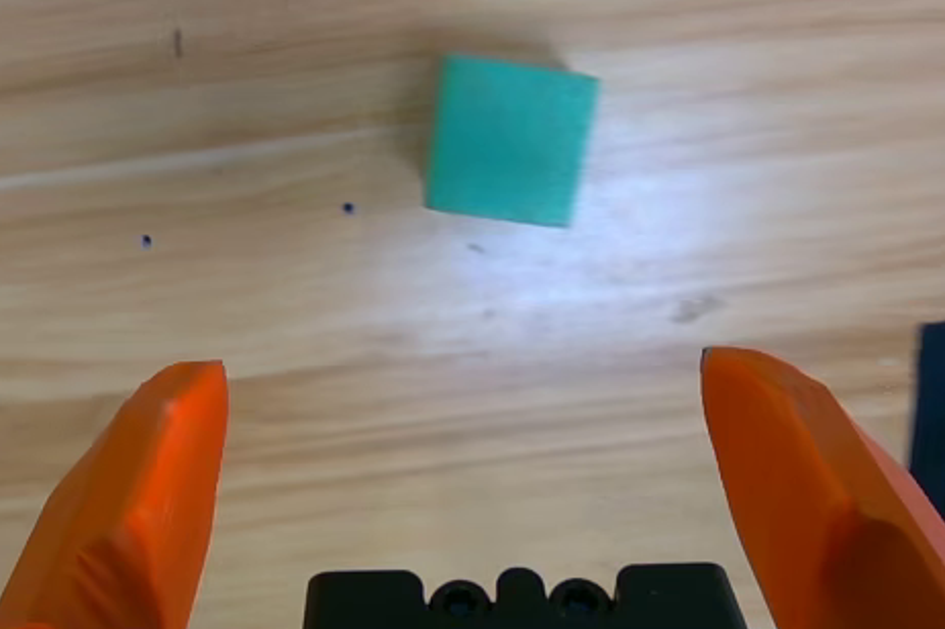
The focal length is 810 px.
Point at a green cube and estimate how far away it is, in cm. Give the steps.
Pixel: (511, 119)
Opposite edges: (500, 219), (522, 63)
Size in the image = sqrt((522 - 500)^2 + (219 - 63)^2) = 158 px
True size ≈ 4.0 cm
Distance from the camera = focal length * true size / size in the image = 810 * 4.0 / 158 = 20.5 cm
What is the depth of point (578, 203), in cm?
25.8
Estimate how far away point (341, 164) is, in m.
0.253
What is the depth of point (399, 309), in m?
0.271
